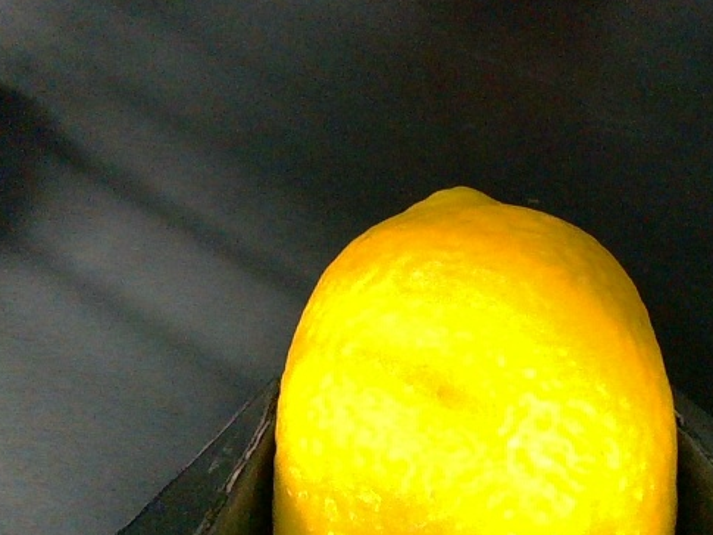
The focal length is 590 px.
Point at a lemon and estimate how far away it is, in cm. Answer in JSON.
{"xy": [475, 416], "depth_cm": 6.8}
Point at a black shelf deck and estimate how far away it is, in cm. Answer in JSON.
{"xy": [163, 130], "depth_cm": 16.5}
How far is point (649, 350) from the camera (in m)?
0.078
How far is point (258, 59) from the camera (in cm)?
17.8
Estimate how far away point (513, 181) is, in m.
0.171
